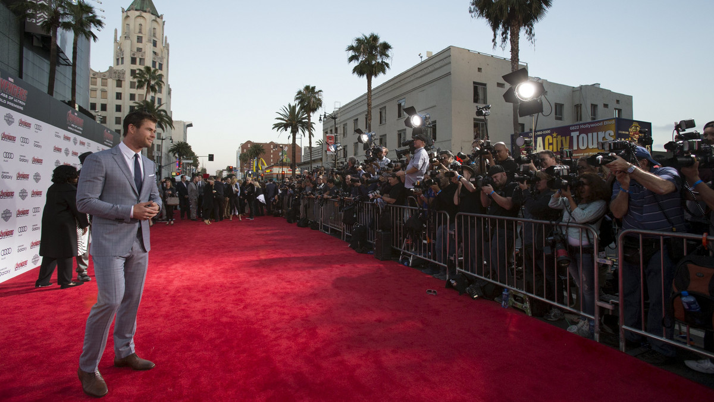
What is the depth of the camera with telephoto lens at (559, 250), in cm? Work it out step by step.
Edges: (553, 230), (563, 267)
Real size ≈ 38.4 cm
Apparent size = √((563 - 553)² + (267 - 230)²) = 38 px
Focal length ≈ 350 px
Depth = focal length · real size / apparent size = 350 · 38.4 / 38 = 353.7 cm
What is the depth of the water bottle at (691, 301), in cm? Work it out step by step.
Edges: (684, 290), (695, 312)
Real size ≈ 17.1 cm
Apparent size = √((695 - 684)² + (312 - 290)²) = 25 px
Depth = focal length · real size / apparent size = 350 · 17.1 / 25 = 239.4 cm
